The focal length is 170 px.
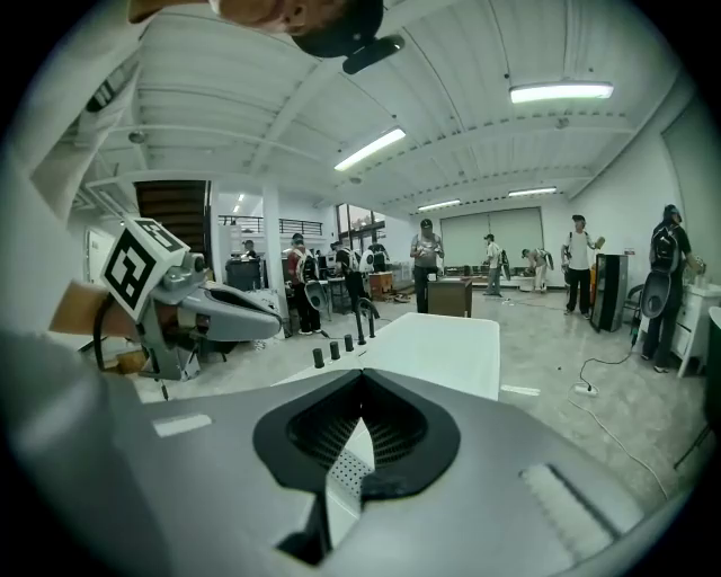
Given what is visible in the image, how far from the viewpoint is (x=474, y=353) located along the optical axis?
1.041m

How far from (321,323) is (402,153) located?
3.317 m

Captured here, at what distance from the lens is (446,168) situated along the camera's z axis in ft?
9.103

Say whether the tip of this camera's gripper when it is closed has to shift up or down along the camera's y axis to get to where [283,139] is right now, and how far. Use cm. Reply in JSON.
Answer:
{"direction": "up", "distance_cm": 207.0}

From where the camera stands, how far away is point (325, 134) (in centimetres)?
182.9

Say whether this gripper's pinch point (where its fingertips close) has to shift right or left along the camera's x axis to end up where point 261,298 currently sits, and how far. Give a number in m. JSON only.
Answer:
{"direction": "left", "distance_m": 1.360}

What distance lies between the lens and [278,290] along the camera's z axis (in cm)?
267.8

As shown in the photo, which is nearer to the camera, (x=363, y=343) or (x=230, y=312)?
(x=230, y=312)

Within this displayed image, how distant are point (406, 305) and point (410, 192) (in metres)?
2.935

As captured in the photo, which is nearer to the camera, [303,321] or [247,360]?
[247,360]

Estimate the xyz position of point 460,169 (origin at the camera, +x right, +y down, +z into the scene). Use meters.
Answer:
(1.961, -2.355, 2.752)

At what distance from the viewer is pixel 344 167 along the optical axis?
88.42 inches

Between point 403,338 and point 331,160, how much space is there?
116.63 inches

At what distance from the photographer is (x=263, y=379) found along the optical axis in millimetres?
1427

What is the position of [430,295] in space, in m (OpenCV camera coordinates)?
(0.854, 0.126, 2.049)

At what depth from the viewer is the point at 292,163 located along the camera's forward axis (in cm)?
240.2

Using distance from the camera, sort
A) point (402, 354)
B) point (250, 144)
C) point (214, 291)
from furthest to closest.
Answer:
point (250, 144)
point (402, 354)
point (214, 291)

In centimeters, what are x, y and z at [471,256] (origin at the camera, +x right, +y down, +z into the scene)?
(317.6, -86.6, 444.2)

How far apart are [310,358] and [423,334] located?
1.304 metres

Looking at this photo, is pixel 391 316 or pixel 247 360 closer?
pixel 247 360

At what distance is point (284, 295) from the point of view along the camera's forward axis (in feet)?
9.012

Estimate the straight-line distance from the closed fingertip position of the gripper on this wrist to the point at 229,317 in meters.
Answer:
0.123

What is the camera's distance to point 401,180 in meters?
3.369

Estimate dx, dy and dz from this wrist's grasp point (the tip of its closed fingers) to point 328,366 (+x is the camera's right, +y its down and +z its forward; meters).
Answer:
(-0.153, 0.319, 0.618)

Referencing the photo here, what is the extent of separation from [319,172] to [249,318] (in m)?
3.540

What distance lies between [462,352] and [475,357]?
0.106 m

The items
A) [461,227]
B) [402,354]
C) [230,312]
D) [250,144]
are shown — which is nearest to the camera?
[230,312]
